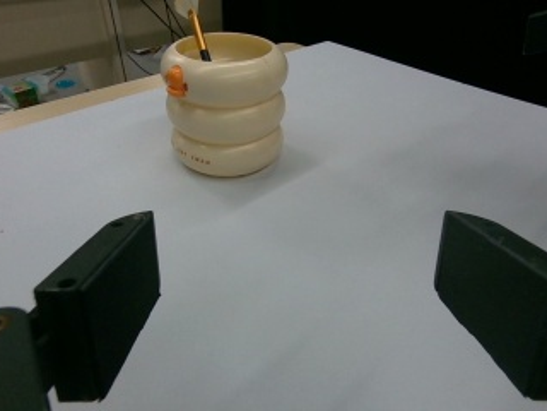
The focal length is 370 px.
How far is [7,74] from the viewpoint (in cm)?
140.4

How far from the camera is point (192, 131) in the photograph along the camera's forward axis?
0.969 ft

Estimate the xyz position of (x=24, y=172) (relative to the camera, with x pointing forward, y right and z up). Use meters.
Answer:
(0.313, -0.213, 0.029)

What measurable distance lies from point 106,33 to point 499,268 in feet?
5.920

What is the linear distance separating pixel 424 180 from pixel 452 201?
3.2 cm

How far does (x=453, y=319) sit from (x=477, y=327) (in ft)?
0.509

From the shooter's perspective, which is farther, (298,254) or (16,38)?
(16,38)

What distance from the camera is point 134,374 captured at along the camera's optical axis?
0.602ft

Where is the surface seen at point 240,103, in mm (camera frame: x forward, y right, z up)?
(281, -25, 77)

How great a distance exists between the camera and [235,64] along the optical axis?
0.269 meters

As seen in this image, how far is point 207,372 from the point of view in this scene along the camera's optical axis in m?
0.187

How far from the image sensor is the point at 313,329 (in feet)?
0.689

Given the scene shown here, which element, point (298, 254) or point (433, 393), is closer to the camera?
point (433, 393)

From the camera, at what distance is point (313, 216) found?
288 millimetres

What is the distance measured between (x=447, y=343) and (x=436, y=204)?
0.439ft

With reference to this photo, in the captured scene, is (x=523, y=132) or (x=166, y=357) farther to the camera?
(x=523, y=132)

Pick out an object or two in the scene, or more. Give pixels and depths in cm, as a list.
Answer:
- cup (223, 103): 27.7 cm
- brush handle (199, 40): 30.6 cm

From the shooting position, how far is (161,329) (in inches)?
8.02
